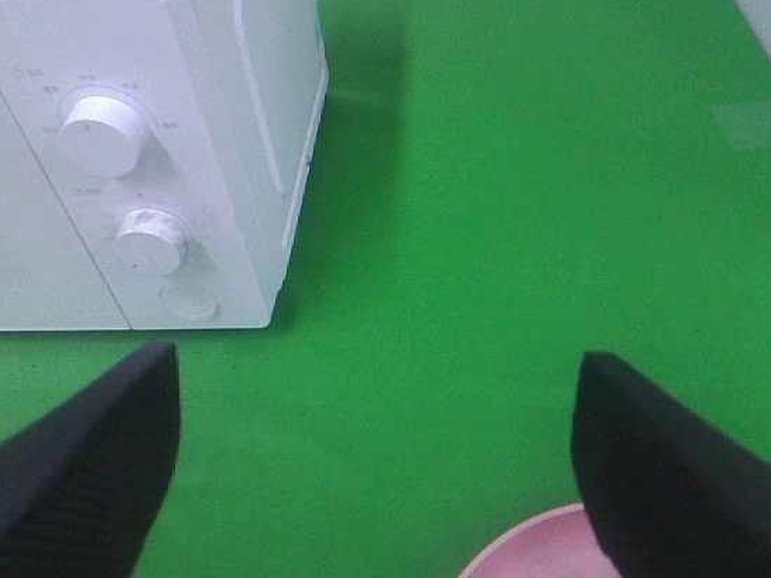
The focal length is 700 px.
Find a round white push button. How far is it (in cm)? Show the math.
Position in the image: (189, 301)
Edge pixels: (163, 303), (216, 303)
Size in pixels = 216 − 163 = 53 px
Actual size ≈ 3.2 cm
Distance from the camera = focal length × actual size / size in pixels = 700 × 3.2 / 53 = 42.3 cm
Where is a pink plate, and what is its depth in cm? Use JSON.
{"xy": [550, 546], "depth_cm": 34.3}
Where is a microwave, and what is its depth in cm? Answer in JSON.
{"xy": [130, 61], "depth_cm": 30.4}
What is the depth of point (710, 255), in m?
0.463
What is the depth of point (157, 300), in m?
0.422
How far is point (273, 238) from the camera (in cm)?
44.3
